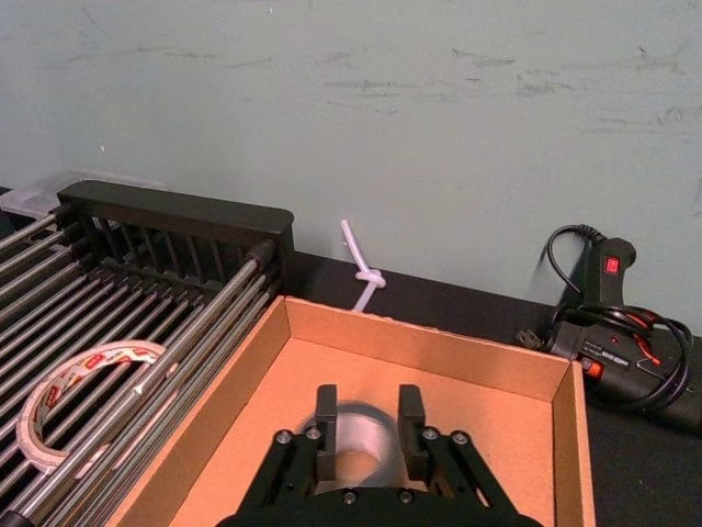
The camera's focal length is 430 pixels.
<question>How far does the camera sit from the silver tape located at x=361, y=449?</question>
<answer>25.1 cm</answer>
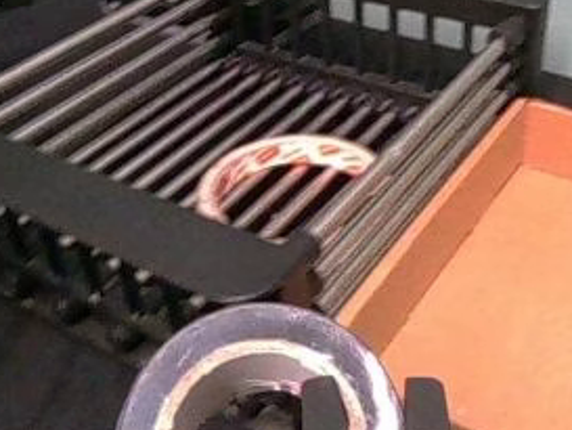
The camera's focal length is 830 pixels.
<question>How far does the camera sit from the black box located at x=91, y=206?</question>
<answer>28.8 cm</answer>
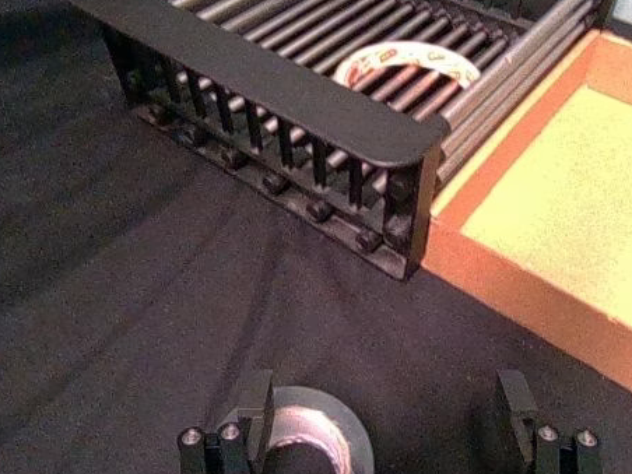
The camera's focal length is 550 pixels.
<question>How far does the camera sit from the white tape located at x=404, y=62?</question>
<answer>35.6 cm</answer>
